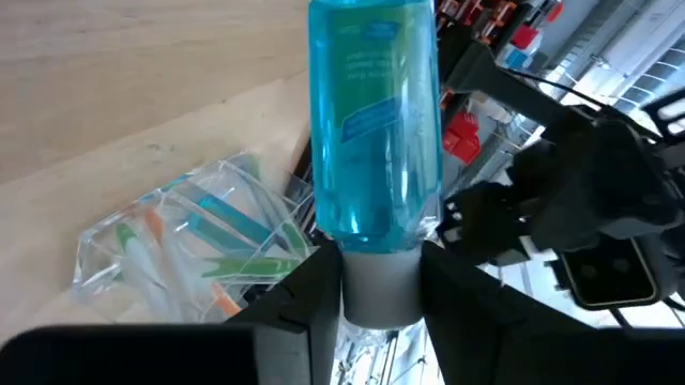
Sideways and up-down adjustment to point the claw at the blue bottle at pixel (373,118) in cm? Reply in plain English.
Correction is 0.4 cm to the left and 4.4 cm up.
